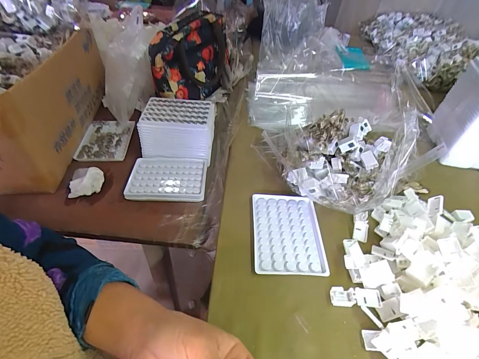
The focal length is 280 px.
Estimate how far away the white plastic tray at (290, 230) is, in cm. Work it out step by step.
Endpoints: (290, 195), (290, 274)
Real size ≈ 11.1 cm
Size in the image = 274 - 195 = 79 px
Depth = focal length * real size / size in the image = 280 * 11.1 / 79 = 39.3 cm
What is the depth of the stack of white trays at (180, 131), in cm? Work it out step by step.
Endpoints: (137, 130), (214, 130)
Real size ≈ 14.6 cm
Size in the image = 214 - 137 = 77 px
Depth = focal length * real size / size in the image = 280 * 14.6 / 77 = 53.1 cm
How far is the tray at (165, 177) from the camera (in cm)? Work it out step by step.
Endpoints: (127, 181), (205, 183)
Real size ≈ 13.9 cm
Size in the image = sqrt((205 - 127)^2 + (183 - 181)^2) = 78 px
Depth = focal length * real size / size in the image = 280 * 13.9 / 78 = 49.9 cm
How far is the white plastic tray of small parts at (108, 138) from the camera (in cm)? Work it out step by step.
Endpoints: (73, 159), (135, 122)
Real size ≈ 14.5 cm
Size in the image = sqrt((135 - 73)^2 + (159 - 122)^2) = 72 px
Depth = focal length * real size / size in the image = 280 * 14.5 / 72 = 56.4 cm
